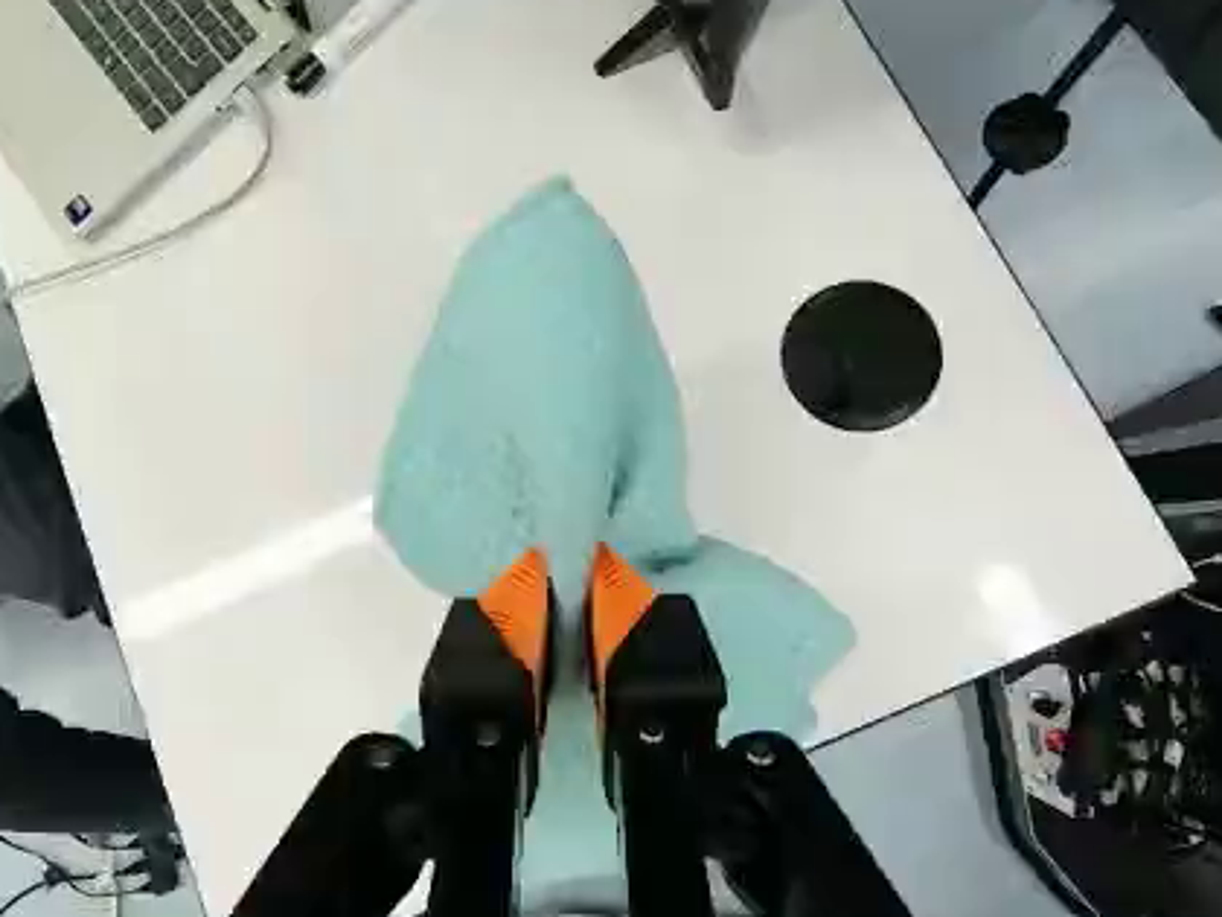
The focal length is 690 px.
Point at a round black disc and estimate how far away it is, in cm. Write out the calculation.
Location: (862, 350)
Endpoints: (781, 356), (941, 356)
Size in pixels = 941 - 781 = 160 px
Actual size ≈ 8.8 cm
Distance from the camera = focal length × actual size / size in pixels = 690 × 8.8 / 160 = 38.0 cm
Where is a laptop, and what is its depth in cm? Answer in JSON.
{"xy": [100, 24], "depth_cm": 49.3}
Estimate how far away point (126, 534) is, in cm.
44.9
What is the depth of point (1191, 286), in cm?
107.8
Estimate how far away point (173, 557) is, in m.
0.442
